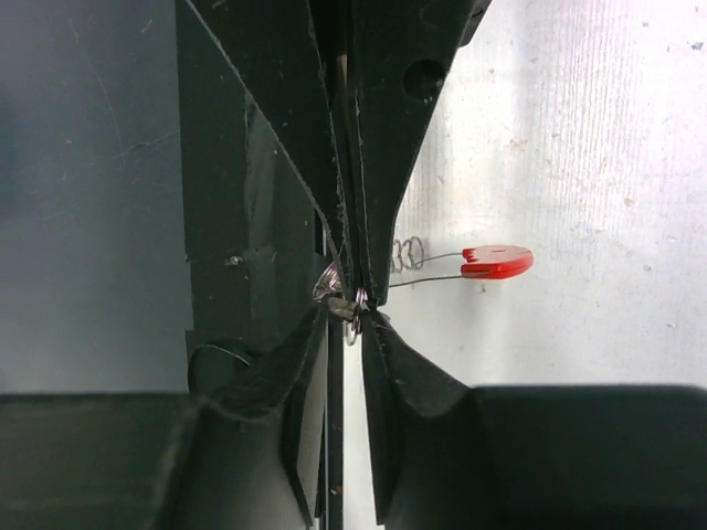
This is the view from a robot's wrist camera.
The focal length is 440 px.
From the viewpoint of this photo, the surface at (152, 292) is 17 inches away.
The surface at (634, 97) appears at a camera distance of 10 inches.
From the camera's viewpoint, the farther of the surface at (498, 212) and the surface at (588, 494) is the surface at (498, 212).
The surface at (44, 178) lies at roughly 18 inches from the camera.
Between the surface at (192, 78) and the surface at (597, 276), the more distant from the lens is the surface at (192, 78).
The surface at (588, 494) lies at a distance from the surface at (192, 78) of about 17 inches.
